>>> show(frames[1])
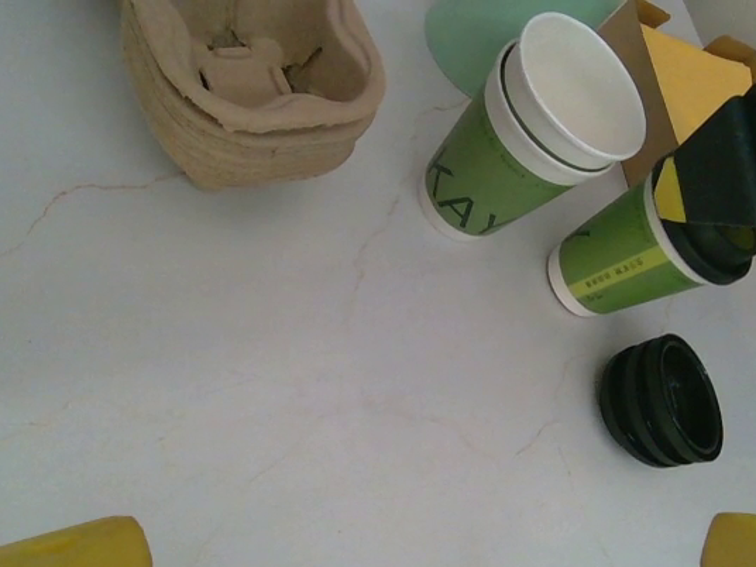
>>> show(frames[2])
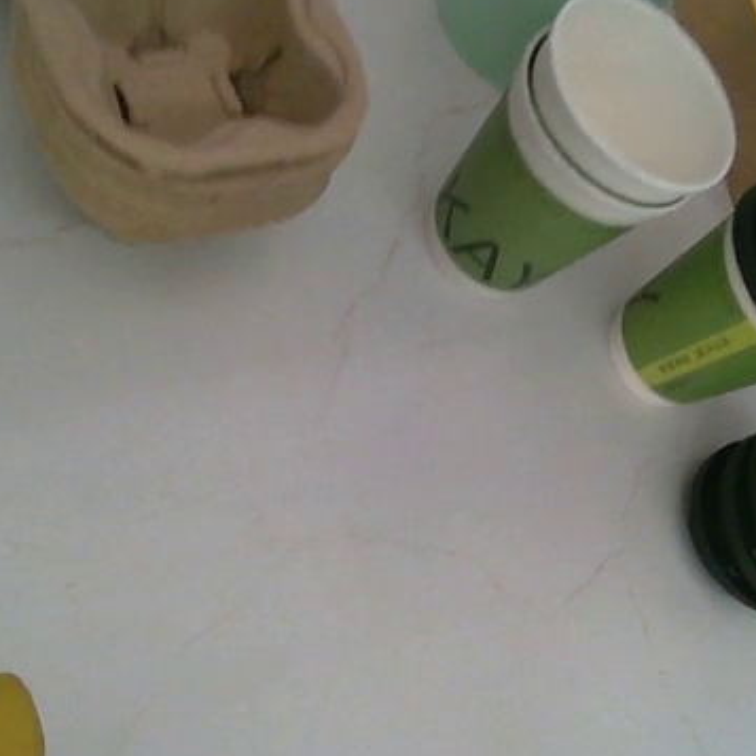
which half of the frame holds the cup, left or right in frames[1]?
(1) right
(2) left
(1)
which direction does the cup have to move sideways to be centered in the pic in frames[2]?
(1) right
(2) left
(2)
